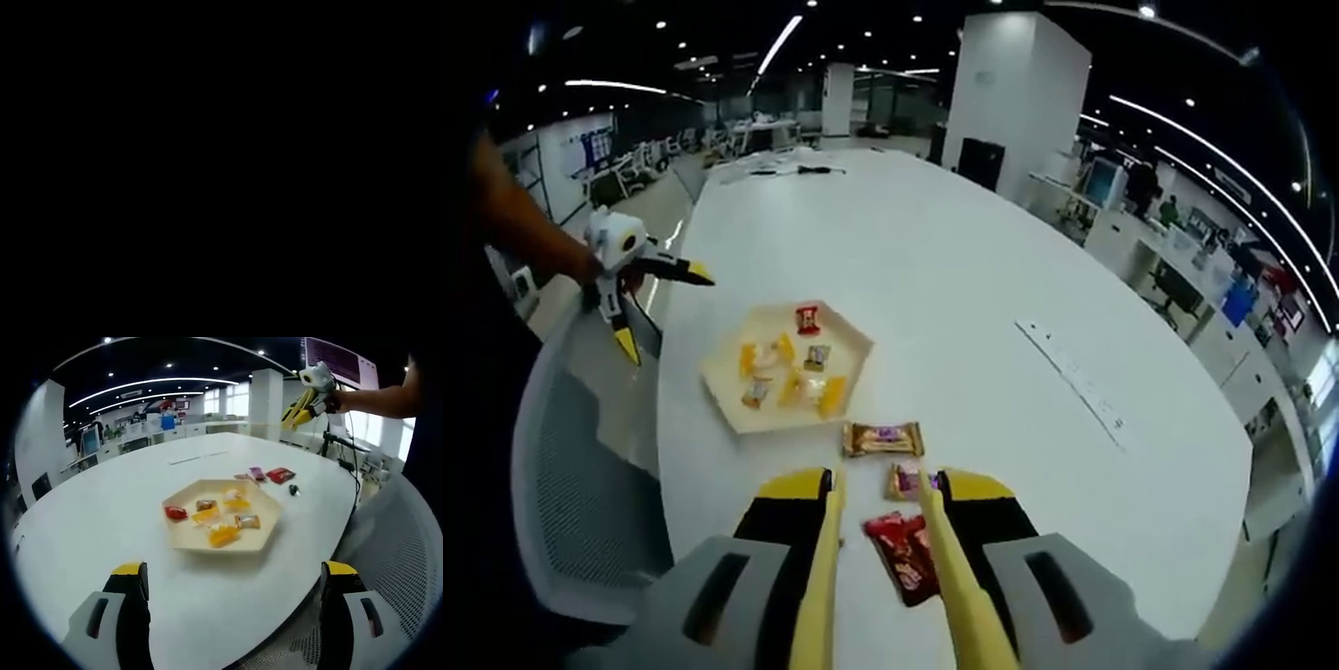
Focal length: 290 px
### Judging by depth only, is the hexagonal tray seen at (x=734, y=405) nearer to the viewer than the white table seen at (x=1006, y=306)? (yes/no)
yes

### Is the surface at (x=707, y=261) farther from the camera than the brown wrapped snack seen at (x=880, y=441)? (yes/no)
yes

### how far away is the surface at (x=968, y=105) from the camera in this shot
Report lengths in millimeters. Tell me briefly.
2246 mm, roughly.

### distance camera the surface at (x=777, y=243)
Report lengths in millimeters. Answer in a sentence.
I'd say 603 mm.

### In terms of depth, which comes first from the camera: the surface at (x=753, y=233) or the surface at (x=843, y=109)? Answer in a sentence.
It looks like the surface at (x=753, y=233) is nearer.

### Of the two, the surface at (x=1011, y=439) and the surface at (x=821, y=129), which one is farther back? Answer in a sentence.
The surface at (x=821, y=129) is more distant.

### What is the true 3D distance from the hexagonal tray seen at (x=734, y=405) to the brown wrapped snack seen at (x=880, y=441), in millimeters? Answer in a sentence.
The distance is about 180 mm.

